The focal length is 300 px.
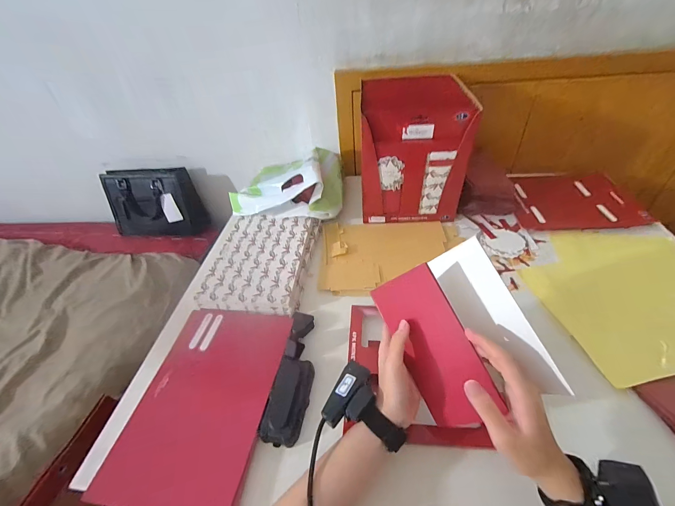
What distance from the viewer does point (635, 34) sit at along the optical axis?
24.44 inches

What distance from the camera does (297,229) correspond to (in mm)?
635

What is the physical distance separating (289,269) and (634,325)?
53.9cm

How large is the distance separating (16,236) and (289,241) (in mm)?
984

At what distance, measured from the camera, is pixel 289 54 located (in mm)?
724

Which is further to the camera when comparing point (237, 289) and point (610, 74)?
point (610, 74)

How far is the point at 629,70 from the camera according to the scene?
2.126ft

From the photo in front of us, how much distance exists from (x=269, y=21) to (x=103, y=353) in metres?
0.82

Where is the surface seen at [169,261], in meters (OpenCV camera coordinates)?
(-0.463, 0.024, 0.814)

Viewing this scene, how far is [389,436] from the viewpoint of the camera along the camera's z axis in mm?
321

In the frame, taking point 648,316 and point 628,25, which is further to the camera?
point 628,25

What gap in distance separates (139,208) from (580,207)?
1.18m

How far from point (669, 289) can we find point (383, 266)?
0.45 m

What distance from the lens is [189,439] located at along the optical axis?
0.45 metres

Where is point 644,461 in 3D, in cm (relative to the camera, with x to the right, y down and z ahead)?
(34.3, 23.3, 33.1)

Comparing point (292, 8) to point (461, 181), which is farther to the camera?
point (292, 8)

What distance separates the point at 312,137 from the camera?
81.9cm

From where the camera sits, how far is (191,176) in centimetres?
91.7

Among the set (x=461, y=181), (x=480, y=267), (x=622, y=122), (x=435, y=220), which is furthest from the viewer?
(x=622, y=122)

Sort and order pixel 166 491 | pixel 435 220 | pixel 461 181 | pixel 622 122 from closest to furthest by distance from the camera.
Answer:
pixel 166 491 < pixel 461 181 < pixel 435 220 < pixel 622 122

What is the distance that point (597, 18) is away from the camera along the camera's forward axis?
1.986 feet

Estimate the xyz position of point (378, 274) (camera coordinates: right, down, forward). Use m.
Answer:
(0.077, 0.040, 0.560)

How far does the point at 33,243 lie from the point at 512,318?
1277 millimetres
